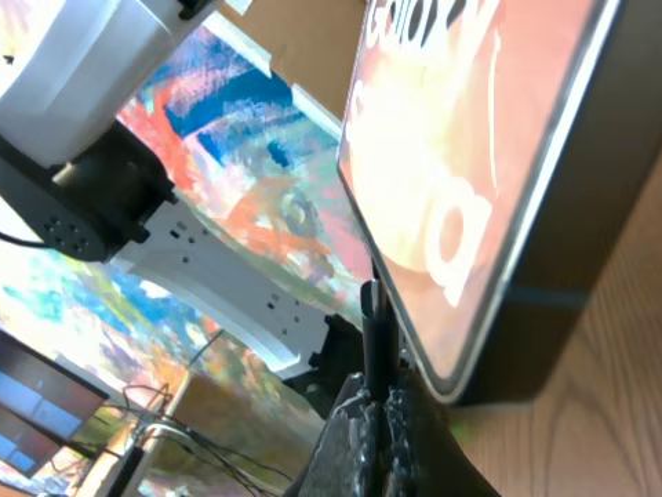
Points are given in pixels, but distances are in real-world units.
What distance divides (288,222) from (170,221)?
72.3cm

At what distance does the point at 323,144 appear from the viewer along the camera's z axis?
95.4 centimetres

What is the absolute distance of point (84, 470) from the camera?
2.12m

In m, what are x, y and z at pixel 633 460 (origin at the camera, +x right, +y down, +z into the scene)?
(0.215, 0.151, 0.297)

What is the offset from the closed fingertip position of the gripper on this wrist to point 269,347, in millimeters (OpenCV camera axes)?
(-66, 60, 340)

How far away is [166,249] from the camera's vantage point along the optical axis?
1.287 ft

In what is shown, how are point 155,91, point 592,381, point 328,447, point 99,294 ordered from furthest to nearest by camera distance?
point 99,294 > point 155,91 > point 592,381 > point 328,447

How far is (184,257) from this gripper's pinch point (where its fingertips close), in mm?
335

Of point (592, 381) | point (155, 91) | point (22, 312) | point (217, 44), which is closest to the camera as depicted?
point (592, 381)

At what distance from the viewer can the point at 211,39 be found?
86.7 centimetres

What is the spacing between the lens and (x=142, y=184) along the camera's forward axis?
0.38 meters

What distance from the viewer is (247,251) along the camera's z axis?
1.20 m

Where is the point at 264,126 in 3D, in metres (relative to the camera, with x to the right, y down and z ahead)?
(-0.138, -0.257, 0.956)

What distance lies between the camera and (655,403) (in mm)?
307

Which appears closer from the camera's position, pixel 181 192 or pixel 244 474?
pixel 181 192

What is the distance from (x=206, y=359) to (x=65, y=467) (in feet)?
3.68

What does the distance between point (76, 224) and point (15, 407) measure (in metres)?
1.63

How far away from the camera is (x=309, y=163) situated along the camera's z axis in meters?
0.99

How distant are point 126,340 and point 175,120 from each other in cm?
92.2

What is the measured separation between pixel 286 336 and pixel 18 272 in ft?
4.64

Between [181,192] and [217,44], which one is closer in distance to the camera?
[217,44]

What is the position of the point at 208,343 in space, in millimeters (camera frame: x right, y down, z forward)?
(-377, 296, 1442)

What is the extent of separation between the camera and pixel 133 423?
5.271ft

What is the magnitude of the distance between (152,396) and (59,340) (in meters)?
0.39

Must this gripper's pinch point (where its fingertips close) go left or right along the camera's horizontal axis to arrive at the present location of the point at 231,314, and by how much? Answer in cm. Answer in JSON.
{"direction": "left", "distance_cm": 9.8}

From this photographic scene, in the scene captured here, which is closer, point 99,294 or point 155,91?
point 155,91

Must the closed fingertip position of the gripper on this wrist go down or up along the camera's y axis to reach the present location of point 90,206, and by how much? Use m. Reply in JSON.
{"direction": "up", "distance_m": 0.067}
